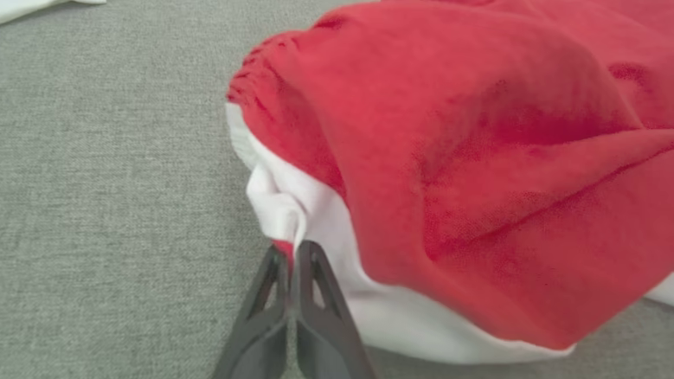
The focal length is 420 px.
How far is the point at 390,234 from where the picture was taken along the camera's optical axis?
0.10 m

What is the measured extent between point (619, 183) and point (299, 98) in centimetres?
11.3

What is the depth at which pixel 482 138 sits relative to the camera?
0.13m

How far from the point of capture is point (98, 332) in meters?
0.12

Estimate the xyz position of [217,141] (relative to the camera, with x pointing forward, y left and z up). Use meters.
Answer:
(0.175, 0.050, 0.020)

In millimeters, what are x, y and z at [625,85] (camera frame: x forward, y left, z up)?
(179, -111, 40)

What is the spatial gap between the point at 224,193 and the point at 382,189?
0.255 ft

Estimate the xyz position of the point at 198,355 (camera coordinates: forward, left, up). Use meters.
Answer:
(0.118, 0.041, -0.050)

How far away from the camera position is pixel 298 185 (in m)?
0.11

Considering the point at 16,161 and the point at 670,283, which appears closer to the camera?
the point at 16,161

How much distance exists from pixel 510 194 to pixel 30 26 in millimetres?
238

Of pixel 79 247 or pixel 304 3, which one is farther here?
pixel 304 3

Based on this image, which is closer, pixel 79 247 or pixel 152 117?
pixel 79 247

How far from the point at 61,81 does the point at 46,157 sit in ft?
0.16

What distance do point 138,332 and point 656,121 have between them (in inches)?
8.12

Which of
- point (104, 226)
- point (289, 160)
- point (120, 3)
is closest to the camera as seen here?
point (289, 160)

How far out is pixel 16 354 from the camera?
0.11 metres

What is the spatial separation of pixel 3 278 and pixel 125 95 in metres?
0.10

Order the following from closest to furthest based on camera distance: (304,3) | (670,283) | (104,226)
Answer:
(104,226) → (670,283) → (304,3)

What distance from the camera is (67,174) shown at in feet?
0.49

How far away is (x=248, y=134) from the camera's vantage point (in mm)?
116

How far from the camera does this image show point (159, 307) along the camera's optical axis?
0.409ft

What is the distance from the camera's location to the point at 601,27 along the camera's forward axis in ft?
0.68
